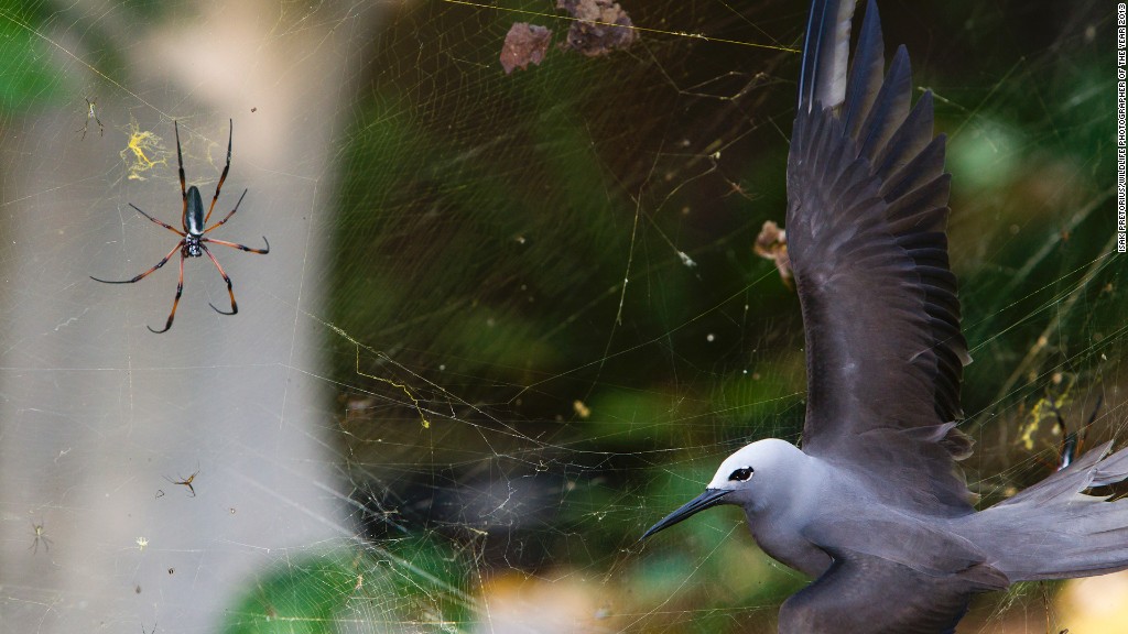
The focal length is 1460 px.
For this image, determine the depth of the spider @ (x=194, y=231).
Answer:
69.6 cm
Compute the norm of the vector from the spider @ (x=194, y=231) to the point at (x=860, y=69).
Answer:
32.1 cm
Give an estimate of the distance between the point at (x=84, y=353) and the point at (x=237, y=533).
Answer:
11.4 cm
